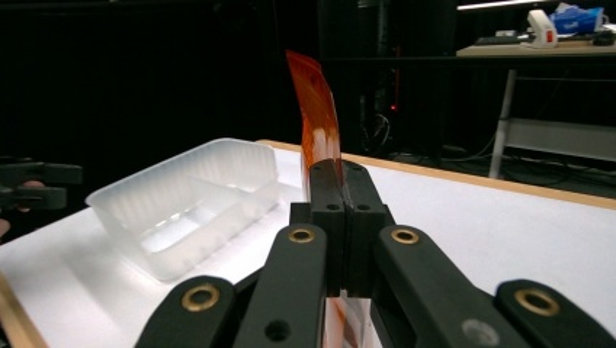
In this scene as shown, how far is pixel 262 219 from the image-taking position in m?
0.469

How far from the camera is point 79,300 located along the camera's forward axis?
361mm

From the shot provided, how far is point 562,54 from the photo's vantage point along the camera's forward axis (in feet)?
3.061

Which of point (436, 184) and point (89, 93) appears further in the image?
point (89, 93)

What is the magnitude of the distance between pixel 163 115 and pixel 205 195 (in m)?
0.944

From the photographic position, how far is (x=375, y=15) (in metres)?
1.770

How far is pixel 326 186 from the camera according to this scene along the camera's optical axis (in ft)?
0.313

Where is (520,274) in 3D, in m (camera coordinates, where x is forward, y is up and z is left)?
(0.322, -0.104, -0.219)

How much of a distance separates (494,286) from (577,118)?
1485 millimetres

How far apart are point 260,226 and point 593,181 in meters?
1.886

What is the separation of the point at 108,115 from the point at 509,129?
5.639ft

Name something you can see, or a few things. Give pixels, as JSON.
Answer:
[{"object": "orange packet", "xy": [317, 131]}]

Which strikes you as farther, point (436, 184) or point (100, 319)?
point (436, 184)

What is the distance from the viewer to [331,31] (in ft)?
4.780

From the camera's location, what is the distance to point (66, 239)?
48.0 cm

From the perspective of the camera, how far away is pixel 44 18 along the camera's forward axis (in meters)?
0.945

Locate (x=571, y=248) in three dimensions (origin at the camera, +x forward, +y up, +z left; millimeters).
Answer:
(345, -83, -291)

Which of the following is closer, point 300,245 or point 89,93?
point 300,245
